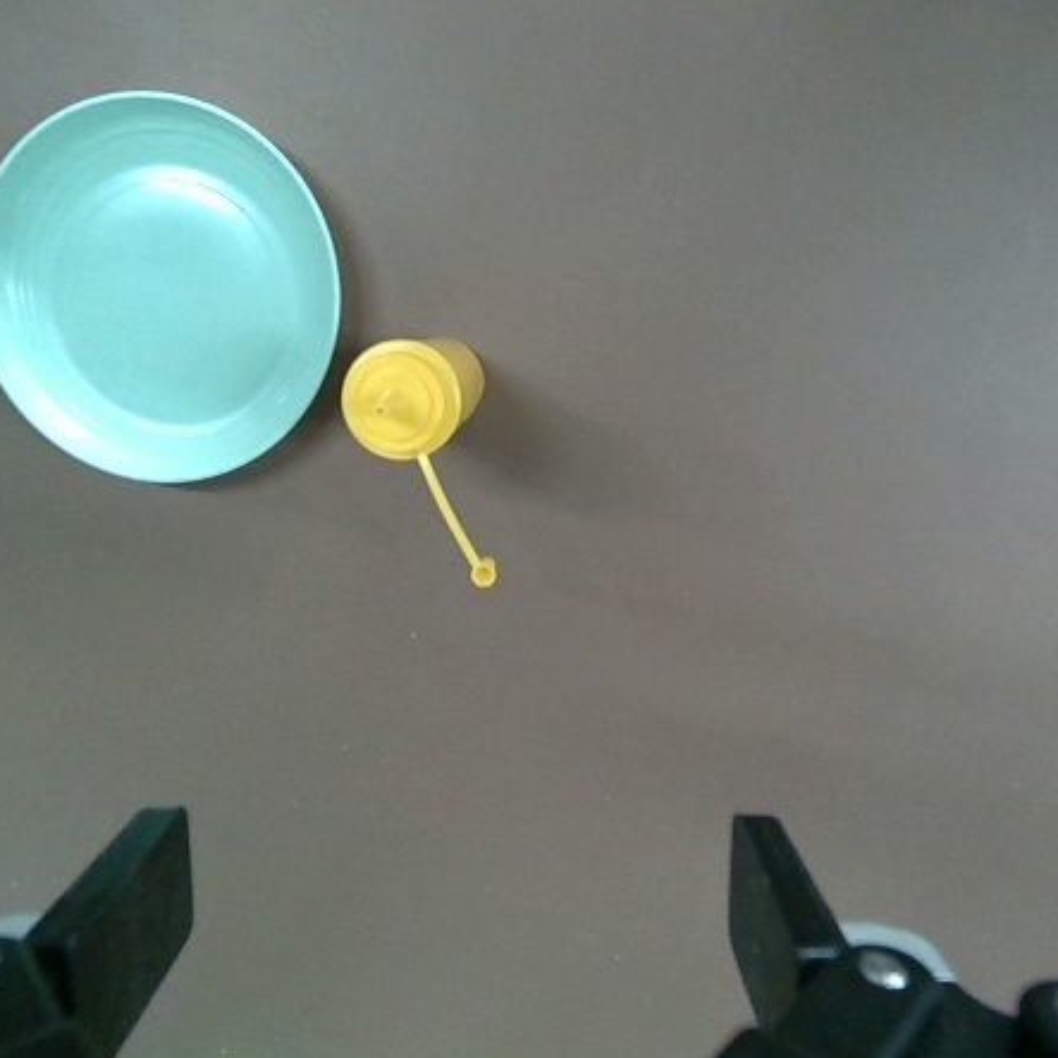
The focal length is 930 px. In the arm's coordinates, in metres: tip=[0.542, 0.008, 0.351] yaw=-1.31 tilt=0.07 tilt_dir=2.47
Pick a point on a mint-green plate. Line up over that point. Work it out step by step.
Mint-green plate: at (158, 297)
Spot straight below the gripper: (542, 504)
Offset right in the picture ≈ -0.207 m
Offset up in the picture ≈ 0.114 m
Picture right, in the arm's axes = (cos(yaw), sin(yaw)) = (cos(-1.31), sin(-1.31)) = (0.258, -0.966)
Picture up, in the arm's axes = (-sin(yaw), cos(yaw)) = (0.966, 0.258)
Move = offset right × picture right + offset up × picture up = -0.207 × (0.258, -0.966) + 0.114 × (0.966, 0.258) = (0.057, 0.229) m
New position = tip + move = (0.542, 0.008) + (0.057, 0.229) = (0.599, 0.237) m
Length of the move = √(0.057² + 0.229²) = 0.236 m
Lined up to begin with (within 0.02 m)? 0.236 ≥ 0.02, so no
